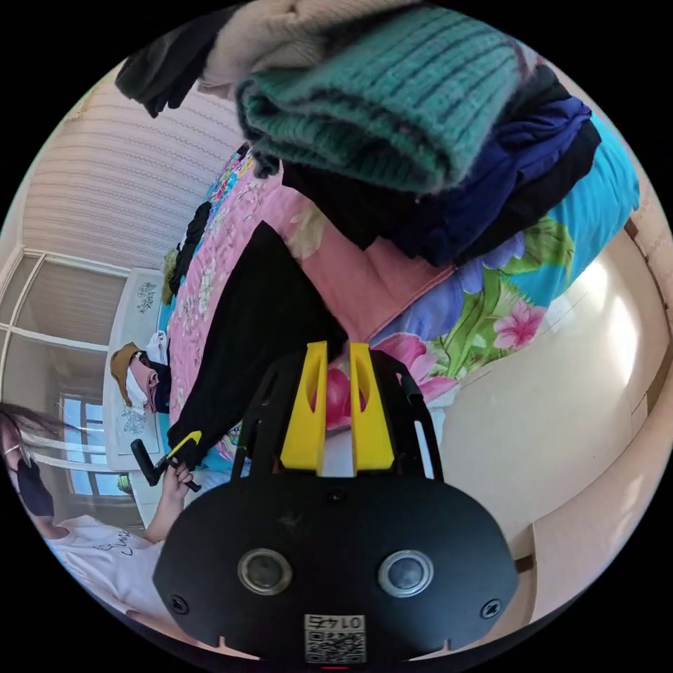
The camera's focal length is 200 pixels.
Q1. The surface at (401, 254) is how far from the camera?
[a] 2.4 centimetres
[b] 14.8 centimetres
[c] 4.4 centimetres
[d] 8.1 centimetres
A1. b

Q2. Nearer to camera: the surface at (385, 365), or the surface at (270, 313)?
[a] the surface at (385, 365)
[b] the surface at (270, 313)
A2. a

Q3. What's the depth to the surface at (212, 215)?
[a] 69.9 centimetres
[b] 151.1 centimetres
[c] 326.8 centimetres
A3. a

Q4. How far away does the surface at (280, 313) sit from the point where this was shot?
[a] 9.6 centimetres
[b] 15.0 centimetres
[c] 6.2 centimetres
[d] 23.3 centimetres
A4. d

